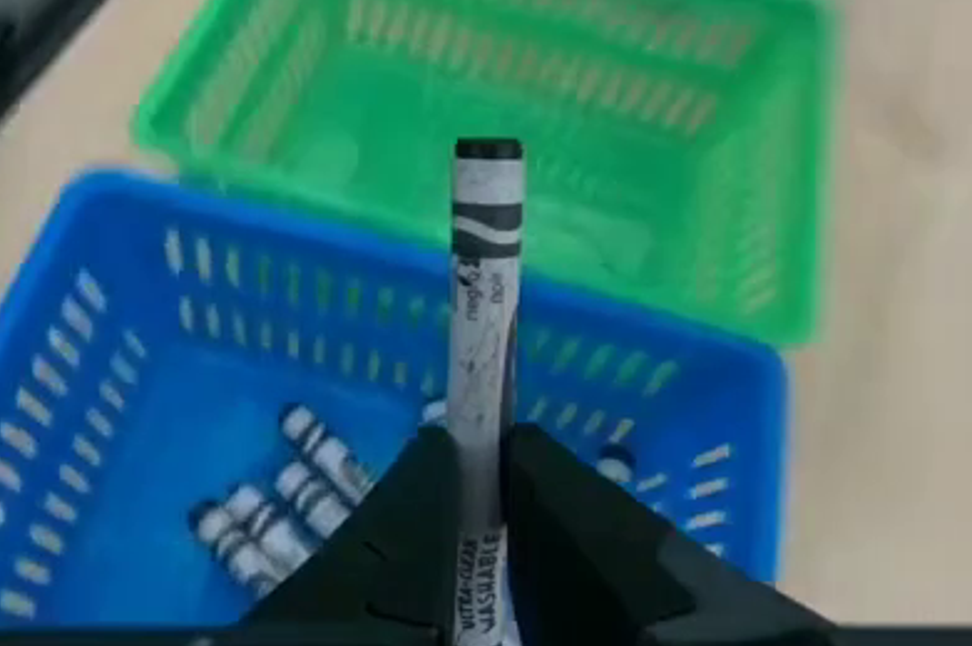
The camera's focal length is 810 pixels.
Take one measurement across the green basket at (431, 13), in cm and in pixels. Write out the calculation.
Actual span ≈ 15.0 cm
Opposite edges: (209, 2), (824, 169)
Span in the image = √((824 - 209)² + (169 - 2)²) = 637 px
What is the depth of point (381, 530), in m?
0.073
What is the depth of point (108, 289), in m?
0.181
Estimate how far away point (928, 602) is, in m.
0.200
